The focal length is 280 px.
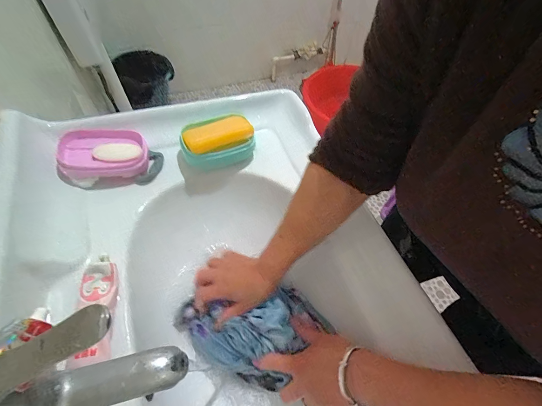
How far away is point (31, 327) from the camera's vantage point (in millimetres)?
257

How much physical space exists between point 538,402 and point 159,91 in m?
1.638

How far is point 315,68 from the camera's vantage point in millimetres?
1768

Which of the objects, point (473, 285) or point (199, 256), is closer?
point (473, 285)

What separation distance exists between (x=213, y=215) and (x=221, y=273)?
0.102 meters

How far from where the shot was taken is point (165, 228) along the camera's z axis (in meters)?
0.455

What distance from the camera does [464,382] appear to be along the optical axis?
268 millimetres

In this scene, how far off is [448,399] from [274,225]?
324mm

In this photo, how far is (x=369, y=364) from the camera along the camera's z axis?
310mm

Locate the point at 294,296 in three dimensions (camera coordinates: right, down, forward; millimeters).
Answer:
(37, 145, 441)

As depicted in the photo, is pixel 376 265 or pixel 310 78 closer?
pixel 376 265

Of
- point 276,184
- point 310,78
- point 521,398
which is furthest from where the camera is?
point 310,78

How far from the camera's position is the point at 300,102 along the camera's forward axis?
21.27 inches

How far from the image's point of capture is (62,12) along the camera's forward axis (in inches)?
40.34

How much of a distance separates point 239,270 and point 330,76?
156.4cm

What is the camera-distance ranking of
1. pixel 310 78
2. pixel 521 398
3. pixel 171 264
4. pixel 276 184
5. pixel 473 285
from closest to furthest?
pixel 521 398 < pixel 473 285 < pixel 171 264 < pixel 276 184 < pixel 310 78

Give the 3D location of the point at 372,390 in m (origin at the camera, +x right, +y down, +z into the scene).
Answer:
(0.106, 0.196, 0.295)

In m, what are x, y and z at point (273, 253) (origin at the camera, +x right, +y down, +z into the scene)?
(0.003, 0.074, 0.417)

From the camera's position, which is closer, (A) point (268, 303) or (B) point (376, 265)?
(A) point (268, 303)

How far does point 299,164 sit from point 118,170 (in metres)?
0.298

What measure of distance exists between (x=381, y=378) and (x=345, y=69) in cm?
175.5

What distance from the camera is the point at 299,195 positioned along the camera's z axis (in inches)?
13.81

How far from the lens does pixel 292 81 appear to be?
1.752 metres
